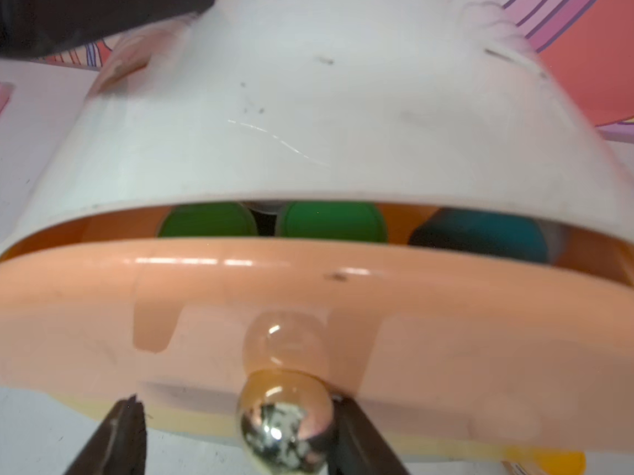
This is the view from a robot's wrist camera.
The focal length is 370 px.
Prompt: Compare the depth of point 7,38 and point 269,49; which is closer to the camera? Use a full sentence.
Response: In this photo, of point 7,38 and point 269,49, the one closer to the camera is point 7,38.

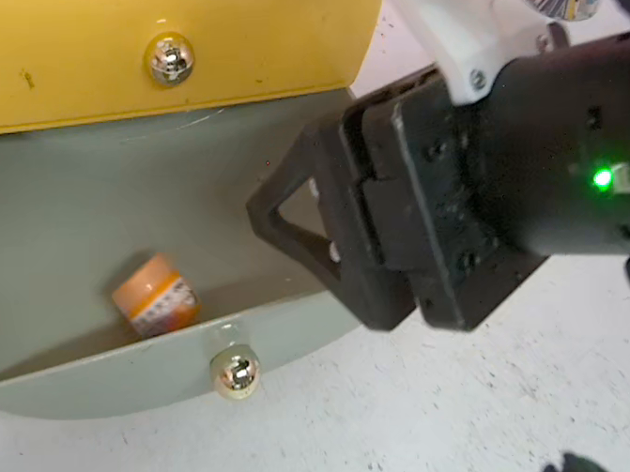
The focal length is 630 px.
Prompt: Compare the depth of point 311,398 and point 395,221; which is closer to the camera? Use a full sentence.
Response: In this photo, of point 311,398 and point 395,221, the one closer to the camera is point 395,221.

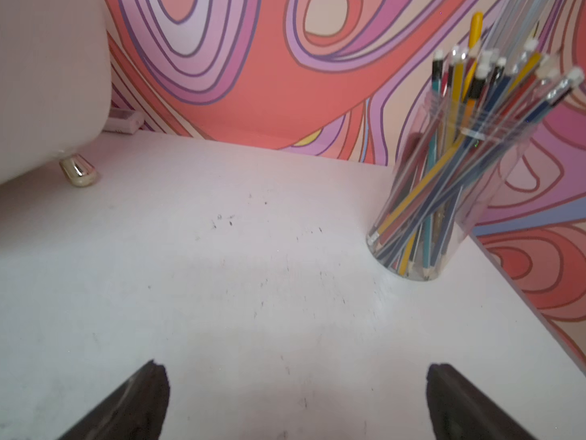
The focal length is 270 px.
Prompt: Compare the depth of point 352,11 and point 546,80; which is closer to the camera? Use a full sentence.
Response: In this photo, of point 352,11 and point 546,80, the one closer to the camera is point 546,80.

